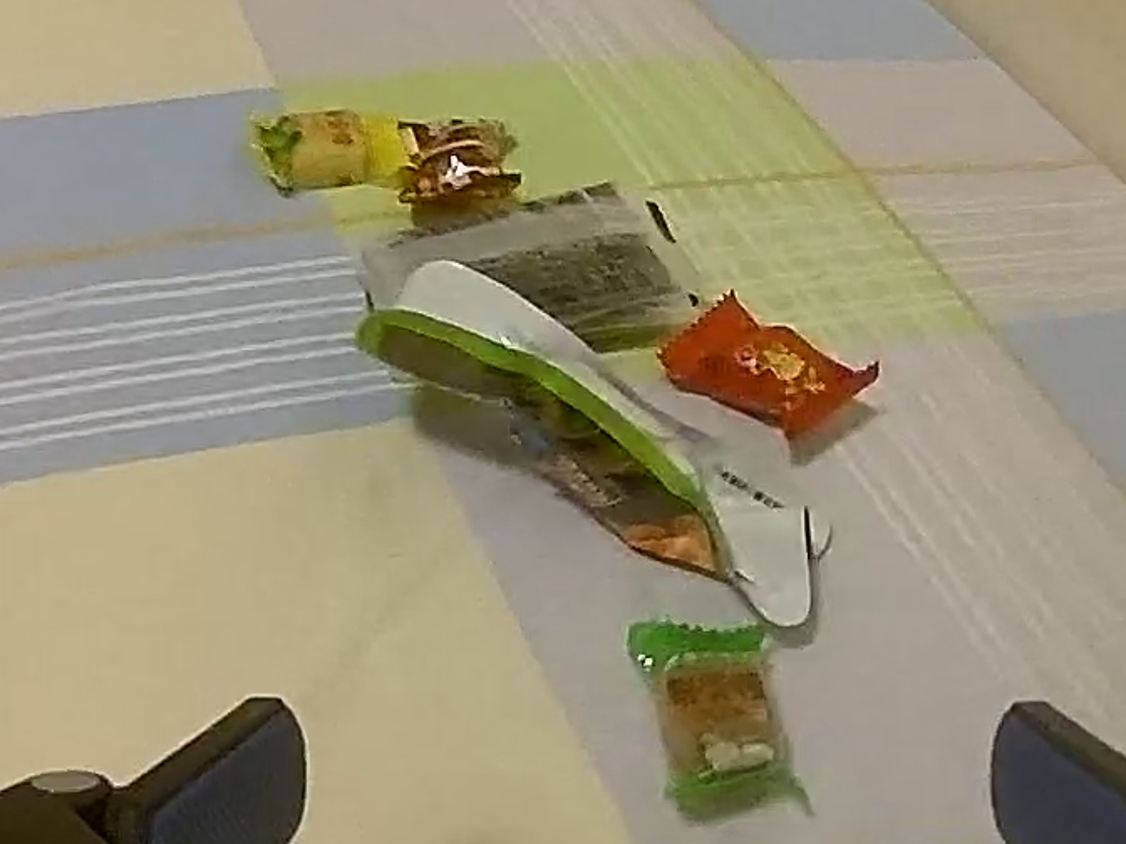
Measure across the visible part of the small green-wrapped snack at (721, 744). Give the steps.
Physical size ≈ 3.8 cm
Endpoints: (694, 626), (736, 809)
Apparent size = √((736 − 694)² + (809 − 626)²) = 188 px
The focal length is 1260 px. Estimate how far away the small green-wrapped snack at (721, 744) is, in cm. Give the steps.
Distance from the camera = focal length × physical size ÷ apparent size = 1260 × 3.8 ÷ 188 = 25.5 cm
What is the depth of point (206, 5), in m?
0.406
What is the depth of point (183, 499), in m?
0.264
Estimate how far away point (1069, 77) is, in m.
0.472
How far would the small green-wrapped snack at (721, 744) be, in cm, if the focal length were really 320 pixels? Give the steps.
Distance from the camera = focal length × physical size ÷ apparent size = 320 × 3.8 ÷ 188 = 6.5 cm
